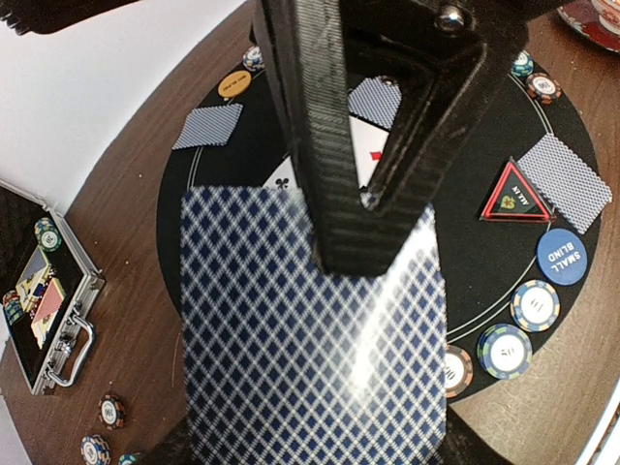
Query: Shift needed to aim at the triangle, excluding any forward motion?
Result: right 16.5 centimetres, up 1.9 centimetres
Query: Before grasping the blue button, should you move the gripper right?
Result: yes
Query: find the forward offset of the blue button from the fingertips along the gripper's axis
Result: ~13.0 centimetres
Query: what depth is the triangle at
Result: ~24.2 centimetres
